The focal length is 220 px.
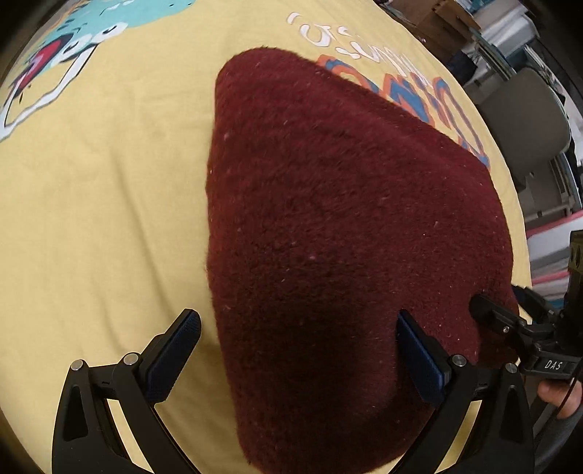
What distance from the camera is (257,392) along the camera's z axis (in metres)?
0.086

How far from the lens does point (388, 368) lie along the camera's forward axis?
0.313 ft

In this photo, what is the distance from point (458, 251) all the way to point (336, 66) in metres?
0.222

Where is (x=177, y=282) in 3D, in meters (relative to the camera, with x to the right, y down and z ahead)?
(-0.064, 0.019, 0.112)

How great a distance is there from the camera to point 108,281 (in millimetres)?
99

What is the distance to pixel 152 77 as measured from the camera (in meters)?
0.126

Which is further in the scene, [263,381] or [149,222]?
[149,222]

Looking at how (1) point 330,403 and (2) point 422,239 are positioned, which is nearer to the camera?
(1) point 330,403

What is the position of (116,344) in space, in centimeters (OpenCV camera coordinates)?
(-10.6, 5.8, 9.3)

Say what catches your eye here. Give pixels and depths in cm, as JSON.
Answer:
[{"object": "yellow printed cloth", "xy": [102, 204], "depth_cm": 10.5}, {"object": "dark red knitted garment", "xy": [346, 237], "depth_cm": 10.6}]

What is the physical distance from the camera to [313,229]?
102 millimetres

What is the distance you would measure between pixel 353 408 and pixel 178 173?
0.165m

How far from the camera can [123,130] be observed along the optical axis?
4.50 inches

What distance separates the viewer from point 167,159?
12.2 centimetres

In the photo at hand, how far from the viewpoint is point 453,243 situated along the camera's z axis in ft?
0.417

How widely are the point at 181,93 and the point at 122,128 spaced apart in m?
0.054

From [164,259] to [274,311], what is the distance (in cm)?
7.0
